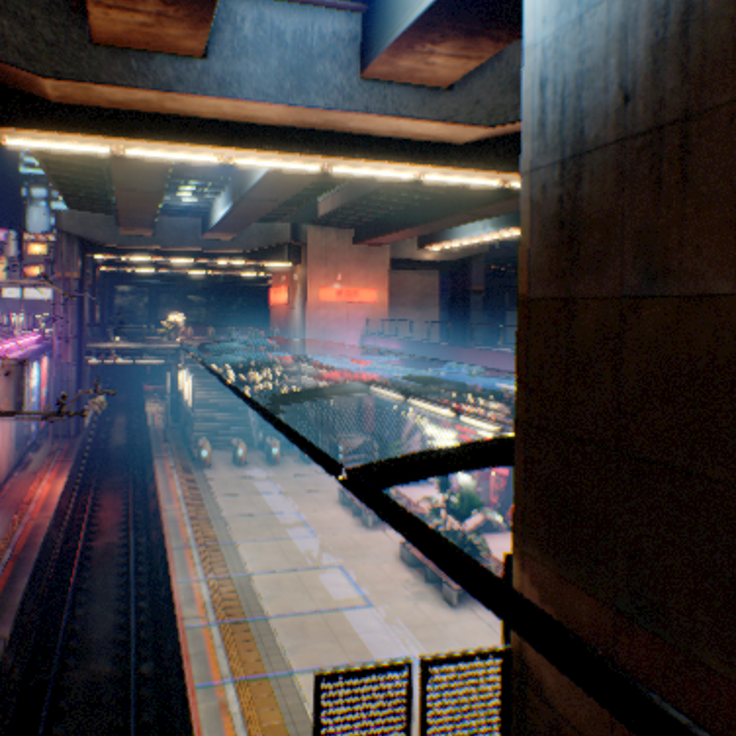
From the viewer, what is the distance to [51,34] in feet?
34.9

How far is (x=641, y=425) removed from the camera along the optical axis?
6.12 metres

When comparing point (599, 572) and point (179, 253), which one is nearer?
point (599, 572)

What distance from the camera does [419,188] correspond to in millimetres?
32073

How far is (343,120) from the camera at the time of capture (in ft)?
43.8

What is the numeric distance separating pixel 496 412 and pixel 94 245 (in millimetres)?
30174

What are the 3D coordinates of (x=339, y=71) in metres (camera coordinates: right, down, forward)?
(-0.62, -6.27, 12.70)

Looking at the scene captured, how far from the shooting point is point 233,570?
21568 millimetres

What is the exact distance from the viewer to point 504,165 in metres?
15.9

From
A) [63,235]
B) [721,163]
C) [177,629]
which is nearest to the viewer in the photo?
[721,163]

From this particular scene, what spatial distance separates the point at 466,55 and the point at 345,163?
389cm

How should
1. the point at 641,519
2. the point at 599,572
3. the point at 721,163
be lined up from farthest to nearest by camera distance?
1. the point at 599,572
2. the point at 641,519
3. the point at 721,163

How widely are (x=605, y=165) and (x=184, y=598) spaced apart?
1776 cm

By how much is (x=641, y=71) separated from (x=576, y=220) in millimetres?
1529

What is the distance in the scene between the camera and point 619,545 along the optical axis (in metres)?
6.45

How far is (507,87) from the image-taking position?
1416 cm

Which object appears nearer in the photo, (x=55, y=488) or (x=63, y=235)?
(x=55, y=488)

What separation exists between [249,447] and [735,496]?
3680cm

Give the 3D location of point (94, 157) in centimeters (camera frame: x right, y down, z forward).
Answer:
(-1163, -895, 2488)

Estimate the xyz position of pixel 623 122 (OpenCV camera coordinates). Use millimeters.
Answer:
(2439, -2394, 6146)

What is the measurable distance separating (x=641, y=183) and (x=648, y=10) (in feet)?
5.19

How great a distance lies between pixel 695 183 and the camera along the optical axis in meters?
5.45

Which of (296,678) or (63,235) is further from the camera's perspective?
(63,235)
